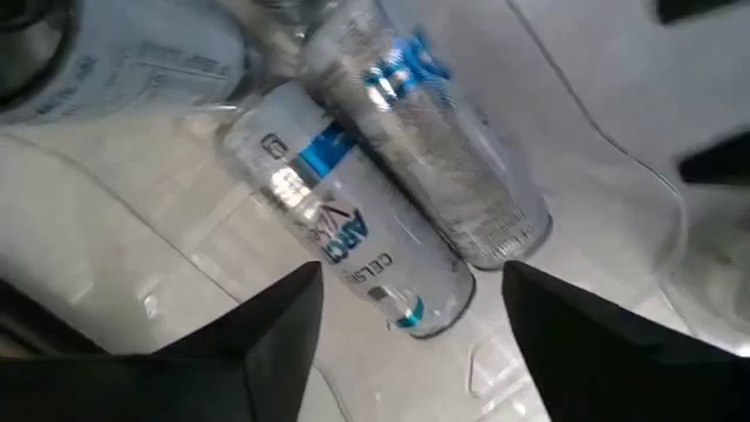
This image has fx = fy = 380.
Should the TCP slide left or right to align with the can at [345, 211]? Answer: left
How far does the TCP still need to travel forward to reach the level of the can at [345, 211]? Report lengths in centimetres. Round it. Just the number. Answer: 7
